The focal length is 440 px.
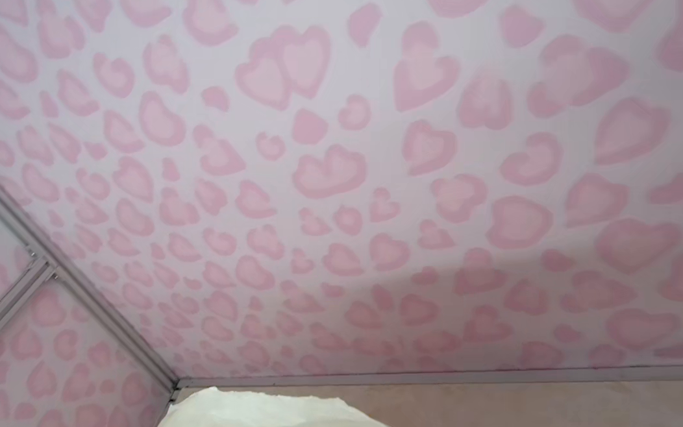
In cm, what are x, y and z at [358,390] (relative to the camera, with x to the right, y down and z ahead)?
(2.7, 29.2, 74.4)

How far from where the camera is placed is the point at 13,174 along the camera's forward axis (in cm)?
70.0

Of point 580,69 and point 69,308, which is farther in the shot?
point 69,308

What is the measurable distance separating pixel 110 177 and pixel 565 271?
0.654 meters

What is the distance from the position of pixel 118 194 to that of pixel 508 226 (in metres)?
0.574

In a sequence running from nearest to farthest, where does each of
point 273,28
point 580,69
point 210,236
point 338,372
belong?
point 580,69 < point 273,28 < point 210,236 < point 338,372

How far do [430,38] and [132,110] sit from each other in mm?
389

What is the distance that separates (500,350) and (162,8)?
0.631 metres

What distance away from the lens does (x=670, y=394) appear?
58.2 centimetres

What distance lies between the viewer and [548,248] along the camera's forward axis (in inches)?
22.41

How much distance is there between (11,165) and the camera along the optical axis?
2.259ft

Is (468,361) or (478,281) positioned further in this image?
(468,361)

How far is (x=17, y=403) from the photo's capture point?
0.677 m

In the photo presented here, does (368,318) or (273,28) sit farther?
(368,318)

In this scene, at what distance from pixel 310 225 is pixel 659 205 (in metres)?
0.387

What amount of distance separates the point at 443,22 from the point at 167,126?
1.182 ft

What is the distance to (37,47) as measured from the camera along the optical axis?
1.847 feet

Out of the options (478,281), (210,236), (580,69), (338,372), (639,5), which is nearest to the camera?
(639,5)

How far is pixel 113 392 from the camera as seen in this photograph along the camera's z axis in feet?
2.796

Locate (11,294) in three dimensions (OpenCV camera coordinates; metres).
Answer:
(-0.596, 0.133, 0.693)

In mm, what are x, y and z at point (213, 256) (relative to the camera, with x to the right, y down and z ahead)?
(-218, 70, 709)

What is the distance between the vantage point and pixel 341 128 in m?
0.541

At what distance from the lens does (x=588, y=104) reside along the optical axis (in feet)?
1.558
